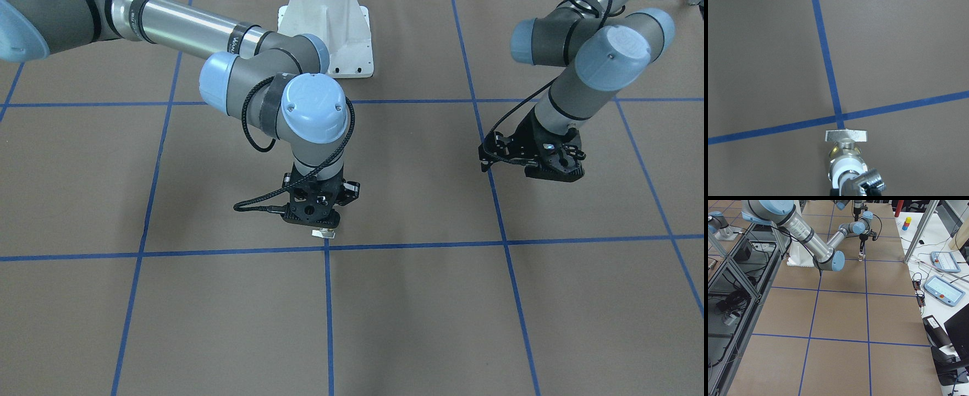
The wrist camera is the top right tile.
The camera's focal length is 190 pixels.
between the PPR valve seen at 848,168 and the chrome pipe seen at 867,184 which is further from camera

PPR valve

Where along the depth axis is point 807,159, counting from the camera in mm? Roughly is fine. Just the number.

274

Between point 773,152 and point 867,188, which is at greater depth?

point 773,152

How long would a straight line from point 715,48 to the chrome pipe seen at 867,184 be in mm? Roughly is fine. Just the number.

274

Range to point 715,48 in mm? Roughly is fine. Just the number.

272

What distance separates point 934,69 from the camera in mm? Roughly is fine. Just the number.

269

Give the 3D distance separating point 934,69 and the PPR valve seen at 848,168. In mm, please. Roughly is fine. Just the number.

187

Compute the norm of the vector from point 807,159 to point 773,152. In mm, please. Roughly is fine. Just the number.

51

